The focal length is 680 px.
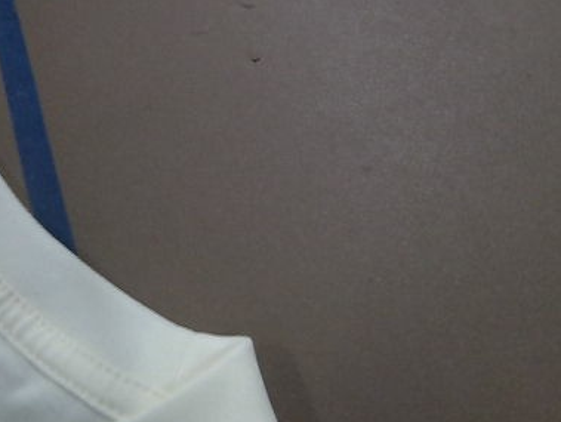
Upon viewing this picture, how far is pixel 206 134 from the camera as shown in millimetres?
204

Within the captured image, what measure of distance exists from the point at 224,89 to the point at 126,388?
93 mm

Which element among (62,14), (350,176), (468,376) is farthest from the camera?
(62,14)

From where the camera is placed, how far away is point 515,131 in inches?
7.75

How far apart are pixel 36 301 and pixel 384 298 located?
0.312ft

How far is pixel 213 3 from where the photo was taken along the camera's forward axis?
22.3cm

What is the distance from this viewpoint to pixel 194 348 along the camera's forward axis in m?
0.179

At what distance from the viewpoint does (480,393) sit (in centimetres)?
17.1

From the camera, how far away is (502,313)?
0.584 feet

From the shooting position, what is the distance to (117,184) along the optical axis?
0.200 m

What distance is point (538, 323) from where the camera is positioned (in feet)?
0.579

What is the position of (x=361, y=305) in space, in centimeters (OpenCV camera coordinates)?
(2.1, 2.5, 18.1)

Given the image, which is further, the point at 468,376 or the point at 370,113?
the point at 370,113

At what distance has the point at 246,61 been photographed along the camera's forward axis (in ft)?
0.699

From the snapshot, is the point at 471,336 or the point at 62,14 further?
the point at 62,14

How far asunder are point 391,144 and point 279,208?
3.7 centimetres

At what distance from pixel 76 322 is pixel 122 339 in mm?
14

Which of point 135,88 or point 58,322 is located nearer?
point 58,322

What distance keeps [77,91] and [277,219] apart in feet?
0.259

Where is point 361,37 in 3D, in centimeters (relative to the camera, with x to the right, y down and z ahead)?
(2.5, -5.4, 21.3)

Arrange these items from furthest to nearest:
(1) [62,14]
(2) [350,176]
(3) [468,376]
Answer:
1. (1) [62,14]
2. (2) [350,176]
3. (3) [468,376]

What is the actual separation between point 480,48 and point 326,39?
0.151 ft

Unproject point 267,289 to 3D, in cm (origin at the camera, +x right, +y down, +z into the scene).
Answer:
(-0.4, 2.1, 18.5)
